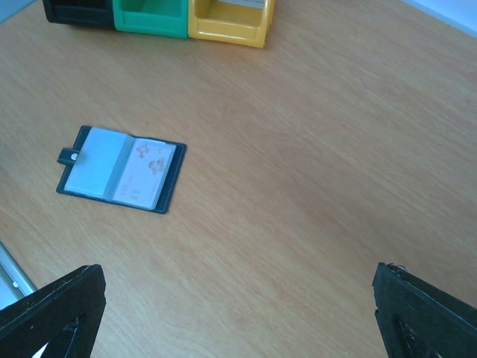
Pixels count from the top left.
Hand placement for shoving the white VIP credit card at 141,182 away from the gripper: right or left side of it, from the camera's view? right
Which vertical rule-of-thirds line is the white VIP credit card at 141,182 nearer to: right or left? left
